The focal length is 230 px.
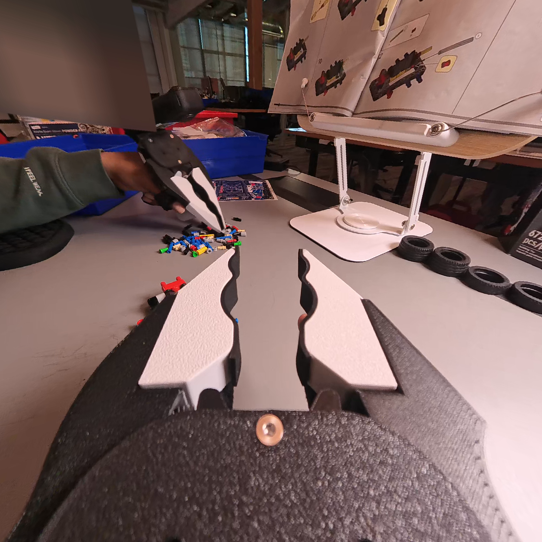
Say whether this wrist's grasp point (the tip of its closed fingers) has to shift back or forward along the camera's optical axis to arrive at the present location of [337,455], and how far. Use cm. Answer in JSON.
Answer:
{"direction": "back", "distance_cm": 10.7}

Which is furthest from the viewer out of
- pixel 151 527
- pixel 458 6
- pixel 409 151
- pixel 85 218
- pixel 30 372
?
pixel 409 151

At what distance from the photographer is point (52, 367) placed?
0.615 feet

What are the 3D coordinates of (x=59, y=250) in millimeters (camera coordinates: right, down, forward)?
(-304, -30, 327)

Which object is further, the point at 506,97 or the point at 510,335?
the point at 510,335

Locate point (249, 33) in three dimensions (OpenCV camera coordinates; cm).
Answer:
(-32.1, -363.3, 347.4)

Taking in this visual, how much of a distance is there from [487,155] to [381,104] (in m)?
0.128

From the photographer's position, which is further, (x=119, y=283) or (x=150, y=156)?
(x=150, y=156)

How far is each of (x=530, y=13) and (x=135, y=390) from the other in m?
0.371

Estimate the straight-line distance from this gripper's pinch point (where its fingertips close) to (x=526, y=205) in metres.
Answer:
0.439

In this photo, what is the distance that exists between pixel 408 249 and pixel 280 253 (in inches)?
7.19

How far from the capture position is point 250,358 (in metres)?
0.199

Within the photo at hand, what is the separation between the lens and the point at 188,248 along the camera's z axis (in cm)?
33.6

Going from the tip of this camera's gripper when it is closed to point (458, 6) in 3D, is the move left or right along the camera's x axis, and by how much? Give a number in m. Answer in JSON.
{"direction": "right", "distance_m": 0.180}

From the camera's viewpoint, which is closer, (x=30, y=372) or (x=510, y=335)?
(x=30, y=372)

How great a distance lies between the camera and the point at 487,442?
0.153 metres

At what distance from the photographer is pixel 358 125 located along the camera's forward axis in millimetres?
295

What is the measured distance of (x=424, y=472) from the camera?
4.4 centimetres

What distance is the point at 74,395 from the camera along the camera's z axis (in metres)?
0.171

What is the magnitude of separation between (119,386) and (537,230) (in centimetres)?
49.4

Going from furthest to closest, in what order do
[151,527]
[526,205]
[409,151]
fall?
1. [409,151]
2. [526,205]
3. [151,527]

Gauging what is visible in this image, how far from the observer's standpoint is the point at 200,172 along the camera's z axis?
35.9cm

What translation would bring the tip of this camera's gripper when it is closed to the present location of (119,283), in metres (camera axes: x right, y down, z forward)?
(-0.182, 0.030, 0.122)

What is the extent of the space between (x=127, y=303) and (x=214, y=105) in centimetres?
403.1

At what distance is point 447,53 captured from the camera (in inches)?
8.78

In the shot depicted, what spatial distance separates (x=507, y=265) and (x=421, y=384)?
40.0 centimetres

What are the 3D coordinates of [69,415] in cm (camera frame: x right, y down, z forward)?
(-5.0, 3.6, 5.7)
